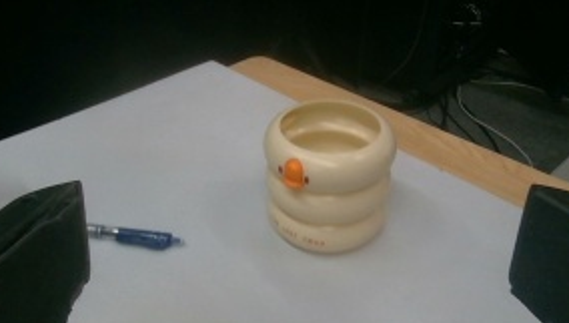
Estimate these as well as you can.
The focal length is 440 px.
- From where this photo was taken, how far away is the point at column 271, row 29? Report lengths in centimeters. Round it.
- Depth: 147 cm.
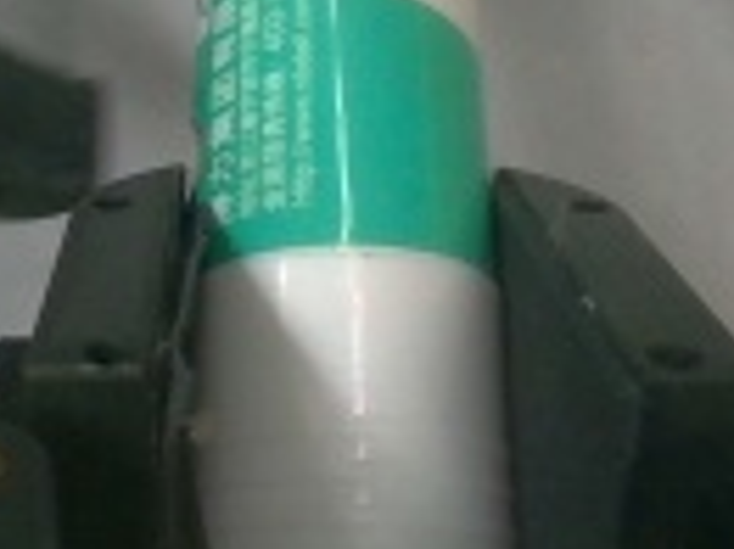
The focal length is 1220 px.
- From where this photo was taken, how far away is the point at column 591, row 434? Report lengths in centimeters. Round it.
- Depth: 7 cm.
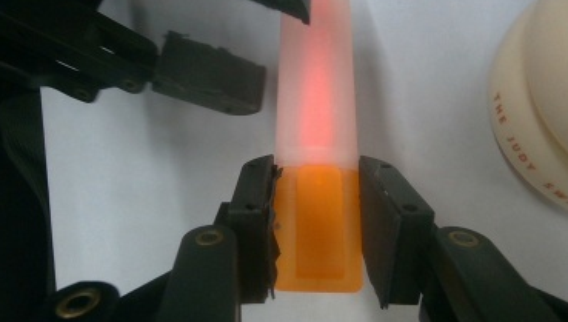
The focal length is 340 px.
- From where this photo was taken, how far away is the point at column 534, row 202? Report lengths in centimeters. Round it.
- Depth: 14 cm.
